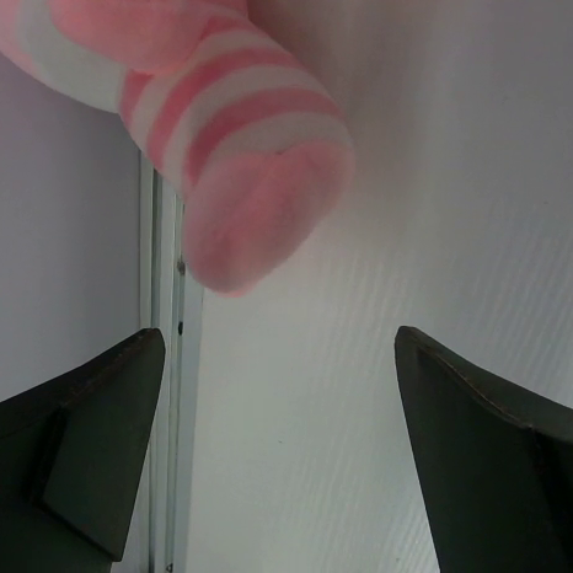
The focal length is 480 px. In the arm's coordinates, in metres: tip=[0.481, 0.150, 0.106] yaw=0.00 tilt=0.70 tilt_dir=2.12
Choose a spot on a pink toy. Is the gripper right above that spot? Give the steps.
Pink toy: pixel (247, 135)
Where the gripper would land: (349, 275)
Error right in the image ≈ -0.008 m
Error up in the image ≈ 0.061 m
Image right, in the arm's axes = (cos(yaw), sin(yaw)) = (cos(0.00), sin(0.00)) = (1.000, 0.000)
Image up, in the arm's axes = (-sin(yaw), cos(yaw)) = (0.000, 1.000)
Move = error right × image right + error up × image up = -0.008 × (1.000, 0.000) + 0.061 × (0.000, 1.000) = (-0.008, 0.061) m
Target = tip + move = (0.481, 0.150) + (-0.008, 0.061) = (0.473, 0.211) m
Length of the move = √((-0.008)² + 0.061²) = 0.062 m
Lined up (within 0.02 m)? 0.062 ≥ 0.02, so no
